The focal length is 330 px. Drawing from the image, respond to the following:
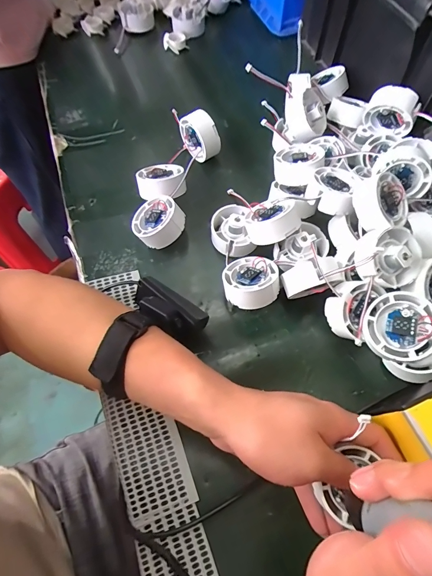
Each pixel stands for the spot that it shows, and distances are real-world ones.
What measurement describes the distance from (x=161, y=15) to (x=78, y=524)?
2.501ft

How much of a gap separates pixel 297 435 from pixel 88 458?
0.353 m

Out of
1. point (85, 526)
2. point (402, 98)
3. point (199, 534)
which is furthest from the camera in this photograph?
point (85, 526)

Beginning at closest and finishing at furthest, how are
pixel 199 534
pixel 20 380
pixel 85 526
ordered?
pixel 199 534 < pixel 85 526 < pixel 20 380

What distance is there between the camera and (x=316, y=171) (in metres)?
0.337

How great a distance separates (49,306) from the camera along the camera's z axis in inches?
10.60

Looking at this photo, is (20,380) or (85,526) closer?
(85,526)

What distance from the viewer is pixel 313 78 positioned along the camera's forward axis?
1.488 feet

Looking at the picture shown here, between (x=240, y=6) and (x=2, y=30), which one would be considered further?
(x=240, y=6)

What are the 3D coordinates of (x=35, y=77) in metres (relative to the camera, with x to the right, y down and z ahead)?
(-0.275, -0.321, 0.501)

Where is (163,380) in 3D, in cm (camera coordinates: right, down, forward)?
(-3.8, 6.7, 23.6)

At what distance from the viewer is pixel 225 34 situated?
55.9 centimetres

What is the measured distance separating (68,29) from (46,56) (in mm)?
93

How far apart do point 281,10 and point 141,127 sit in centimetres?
27.4

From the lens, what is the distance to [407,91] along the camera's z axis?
13.57 inches

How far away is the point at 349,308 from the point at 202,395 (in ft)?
0.510

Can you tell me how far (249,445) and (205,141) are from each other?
0.327m

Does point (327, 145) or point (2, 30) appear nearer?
point (327, 145)

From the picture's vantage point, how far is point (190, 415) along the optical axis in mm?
232

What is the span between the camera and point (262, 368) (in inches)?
12.18

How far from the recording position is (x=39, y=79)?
502 millimetres

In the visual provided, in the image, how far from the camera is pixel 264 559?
253 mm

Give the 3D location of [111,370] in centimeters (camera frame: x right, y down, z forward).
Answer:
(-7.8, 6.1, 24.5)
